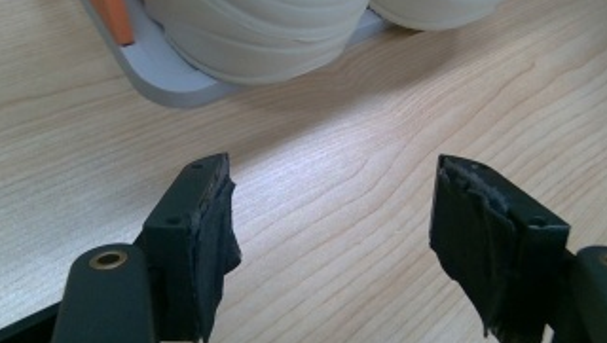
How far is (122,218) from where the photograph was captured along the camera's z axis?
0.152 metres

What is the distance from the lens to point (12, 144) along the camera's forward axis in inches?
5.91

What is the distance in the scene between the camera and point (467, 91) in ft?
0.796

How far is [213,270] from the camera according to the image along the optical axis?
85 mm

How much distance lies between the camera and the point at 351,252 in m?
0.177

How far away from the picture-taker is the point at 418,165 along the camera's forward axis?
209mm

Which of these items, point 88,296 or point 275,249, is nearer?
point 88,296

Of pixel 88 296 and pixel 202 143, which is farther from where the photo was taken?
pixel 202 143

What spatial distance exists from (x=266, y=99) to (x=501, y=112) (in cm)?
14.3

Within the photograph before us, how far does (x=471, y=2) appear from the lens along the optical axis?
0.206m

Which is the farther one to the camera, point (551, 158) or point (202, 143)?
point (551, 158)

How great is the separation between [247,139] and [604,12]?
1.056 ft

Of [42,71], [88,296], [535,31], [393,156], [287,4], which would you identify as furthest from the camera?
[535,31]

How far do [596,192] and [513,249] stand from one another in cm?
21.7

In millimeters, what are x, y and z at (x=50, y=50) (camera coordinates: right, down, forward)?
(-107, -51, 170)

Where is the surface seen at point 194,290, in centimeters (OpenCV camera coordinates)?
(-2.0, 2.2, 7.4)

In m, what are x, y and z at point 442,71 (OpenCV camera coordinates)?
(0.081, -0.059, 0.244)

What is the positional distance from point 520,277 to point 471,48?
0.723 feet

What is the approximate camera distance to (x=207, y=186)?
0.285 ft

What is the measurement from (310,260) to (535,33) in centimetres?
23.9

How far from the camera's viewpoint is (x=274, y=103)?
0.196m

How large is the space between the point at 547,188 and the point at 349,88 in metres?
0.125

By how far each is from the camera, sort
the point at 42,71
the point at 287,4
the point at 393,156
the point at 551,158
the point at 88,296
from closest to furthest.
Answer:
1. the point at 88,296
2. the point at 287,4
3. the point at 42,71
4. the point at 393,156
5. the point at 551,158
